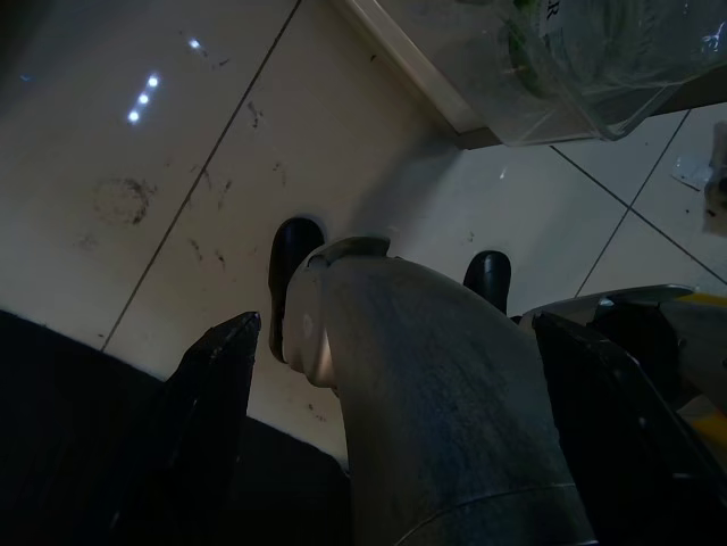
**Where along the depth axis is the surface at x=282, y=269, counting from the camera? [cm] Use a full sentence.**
The surface at x=282, y=269 has a depth from the camera of 60 centimeters.

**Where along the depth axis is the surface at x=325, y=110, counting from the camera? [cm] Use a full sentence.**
The surface at x=325, y=110 has a depth from the camera of 58 centimeters.

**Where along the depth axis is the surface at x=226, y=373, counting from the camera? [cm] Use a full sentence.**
The surface at x=226, y=373 has a depth from the camera of 9 centimeters.

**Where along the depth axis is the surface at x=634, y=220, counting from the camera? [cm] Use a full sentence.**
The surface at x=634, y=220 has a depth from the camera of 71 centimeters.

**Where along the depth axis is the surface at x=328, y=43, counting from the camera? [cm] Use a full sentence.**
The surface at x=328, y=43 has a depth from the camera of 56 centimeters.

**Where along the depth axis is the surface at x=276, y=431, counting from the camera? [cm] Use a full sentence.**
The surface at x=276, y=431 has a depth from the camera of 64 centimeters.

